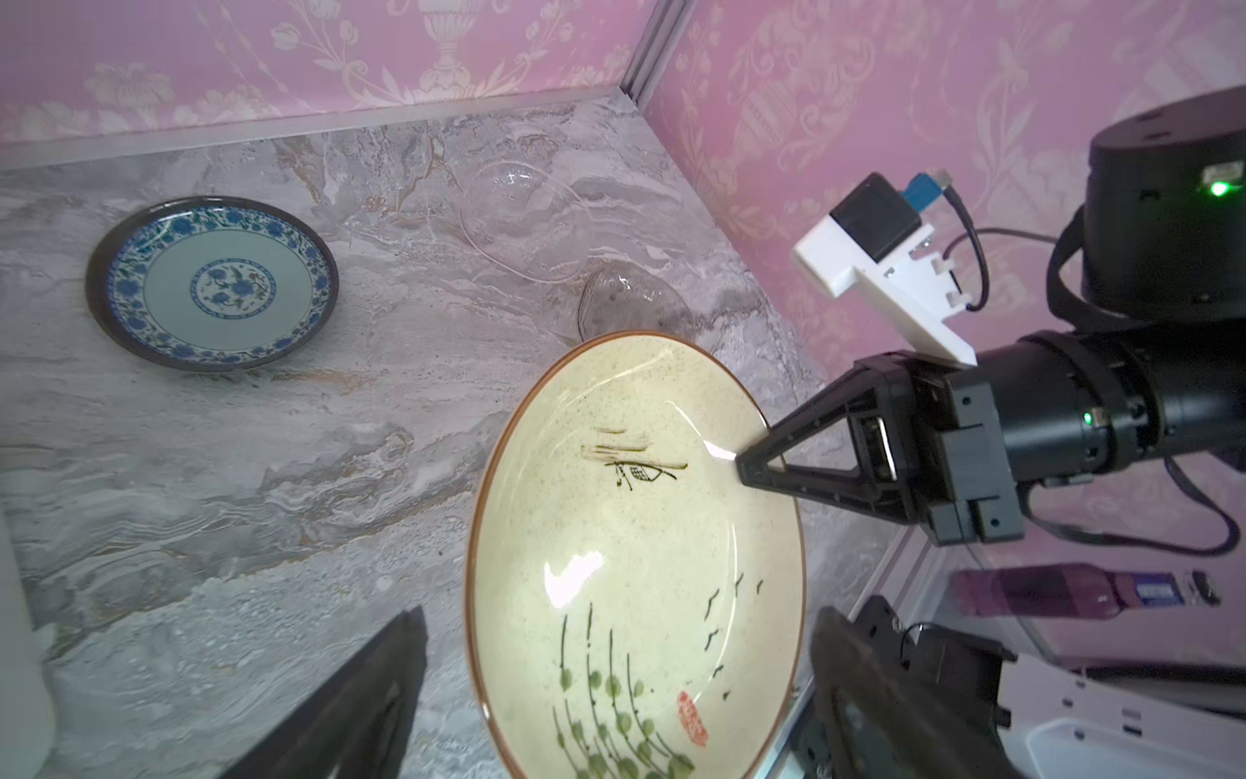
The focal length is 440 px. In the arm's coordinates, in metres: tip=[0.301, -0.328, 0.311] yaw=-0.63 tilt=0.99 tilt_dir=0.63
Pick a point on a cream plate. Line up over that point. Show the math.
Cream plate: at (634, 559)
Spot straight below the gripper: (528, 623)
Error right in the picture ≈ 0.050 m
Error up in the picture ≈ 0.024 m
Picture right, in the arm's axes = (cos(yaw), sin(yaw)) = (cos(-0.63), sin(-0.63)) = (0.808, -0.589)
Picture up, in the arm's axes = (-sin(yaw), cos(yaw)) = (0.589, 0.808)
Move = error right × picture right + error up × picture up = 0.050 × (0.808, -0.589) + 0.024 × (0.589, 0.808) = (0.055, -0.010) m
Target = tip + move = (0.301, -0.328) + (0.055, -0.010) = (0.356, -0.338) m
Length of the move = √(0.055² + (-0.010)²) = 0.056 m
Lined up before the move (within 0.02 m)? 0.056 ≥ 0.02, so no
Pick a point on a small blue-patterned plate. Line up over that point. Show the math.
Small blue-patterned plate: at (212, 284)
Spot straight below the gripper: (528, 623)
Error right in the picture ≈ -0.223 m
Error up in the picture ≈ 0.226 m
Picture right, in the arm's axes = (cos(yaw), sin(yaw)) = (cos(-0.63), sin(-0.63)) = (0.808, -0.589)
Picture up, in the arm's axes = (-sin(yaw), cos(yaw)) = (0.589, 0.808)
Move = error right × picture right + error up × picture up = -0.223 × (0.808, -0.589) + 0.226 × (0.589, 0.808) = (-0.047, 0.314) m
Target = tip + move = (0.301, -0.328) + (-0.047, 0.314) = (0.254, -0.014) m
Length of the move = √((-0.047)² + 0.314²) = 0.317 m
Lined up before the move (within 0.02 m)? 0.317 ≥ 0.02, so no
